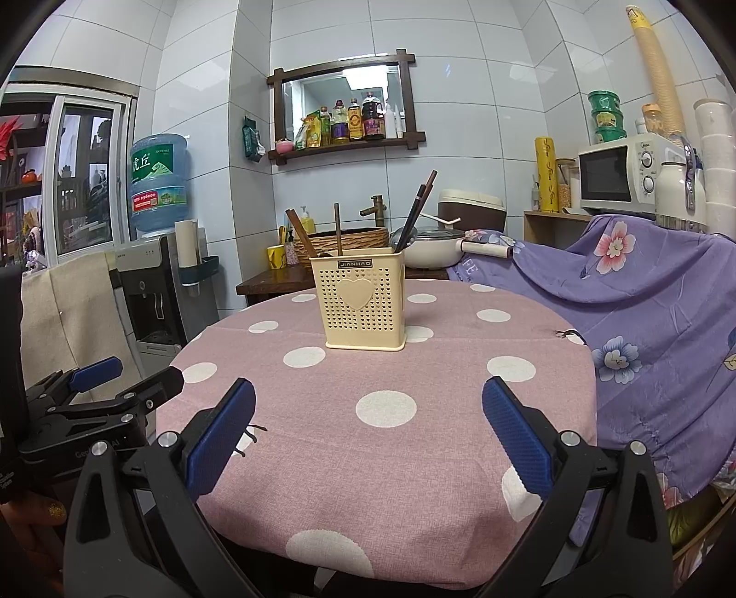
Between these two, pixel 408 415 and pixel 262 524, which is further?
pixel 408 415

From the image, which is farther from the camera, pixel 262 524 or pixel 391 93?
pixel 391 93

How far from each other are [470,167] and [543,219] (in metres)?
0.46

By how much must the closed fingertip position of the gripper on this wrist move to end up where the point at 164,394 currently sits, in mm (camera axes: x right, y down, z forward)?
(-121, 21, -1)

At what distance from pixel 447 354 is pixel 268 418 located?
27.0cm

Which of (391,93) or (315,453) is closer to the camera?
(315,453)

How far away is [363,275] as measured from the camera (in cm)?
41.5

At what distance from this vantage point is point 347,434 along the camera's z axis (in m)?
0.27

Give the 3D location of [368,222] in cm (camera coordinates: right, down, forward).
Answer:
(0.5, -36.0, 135.4)

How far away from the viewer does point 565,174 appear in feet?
3.11

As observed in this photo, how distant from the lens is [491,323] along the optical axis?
0.50 meters

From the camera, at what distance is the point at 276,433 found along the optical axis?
27.5 centimetres

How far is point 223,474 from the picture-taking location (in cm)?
21.1

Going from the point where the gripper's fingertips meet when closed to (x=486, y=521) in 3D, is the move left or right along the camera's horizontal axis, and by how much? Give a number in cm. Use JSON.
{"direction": "right", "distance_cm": 9.0}

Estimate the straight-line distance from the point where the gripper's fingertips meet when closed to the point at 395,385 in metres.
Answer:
0.24

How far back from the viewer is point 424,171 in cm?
125.4

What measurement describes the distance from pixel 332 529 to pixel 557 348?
0.40 meters

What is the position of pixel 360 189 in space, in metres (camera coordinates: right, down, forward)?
(-0.033, -0.521, 1.314)

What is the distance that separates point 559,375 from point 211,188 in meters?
1.25

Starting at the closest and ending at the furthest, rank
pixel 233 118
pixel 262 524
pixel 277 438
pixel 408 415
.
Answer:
pixel 262 524
pixel 277 438
pixel 408 415
pixel 233 118

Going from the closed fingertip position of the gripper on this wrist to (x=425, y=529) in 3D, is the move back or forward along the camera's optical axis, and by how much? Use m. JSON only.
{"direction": "forward", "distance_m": 0.025}

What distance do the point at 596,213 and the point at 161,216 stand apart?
65.14 inches

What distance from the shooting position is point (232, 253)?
105.4 centimetres

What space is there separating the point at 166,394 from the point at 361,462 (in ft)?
0.59

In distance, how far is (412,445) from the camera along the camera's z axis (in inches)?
9.78

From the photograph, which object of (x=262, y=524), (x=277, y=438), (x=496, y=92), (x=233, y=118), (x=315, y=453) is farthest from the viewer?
(x=496, y=92)

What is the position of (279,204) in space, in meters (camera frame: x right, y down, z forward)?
(-0.458, -0.483, 1.374)
